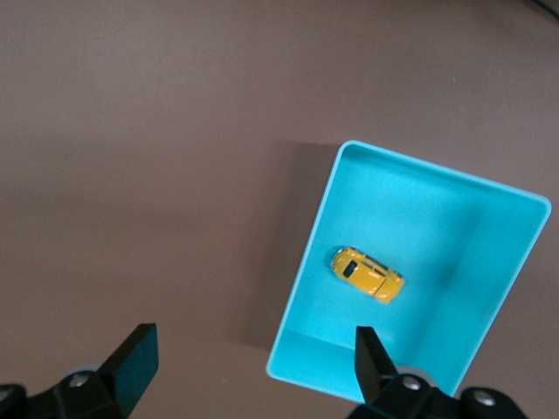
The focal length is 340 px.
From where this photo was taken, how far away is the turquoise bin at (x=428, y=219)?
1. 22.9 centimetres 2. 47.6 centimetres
2. 47.6 centimetres
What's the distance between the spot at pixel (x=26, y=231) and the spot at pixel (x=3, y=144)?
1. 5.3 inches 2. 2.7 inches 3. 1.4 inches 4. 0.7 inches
1. 5.3 inches
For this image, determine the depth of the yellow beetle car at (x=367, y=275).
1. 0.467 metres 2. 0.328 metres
1. 0.467 metres
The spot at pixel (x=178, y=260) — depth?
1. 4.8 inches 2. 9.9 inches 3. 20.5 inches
3. 20.5 inches
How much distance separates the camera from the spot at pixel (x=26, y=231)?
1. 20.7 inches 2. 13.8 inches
1. 20.7 inches
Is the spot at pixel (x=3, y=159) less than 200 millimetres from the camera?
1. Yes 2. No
2. No
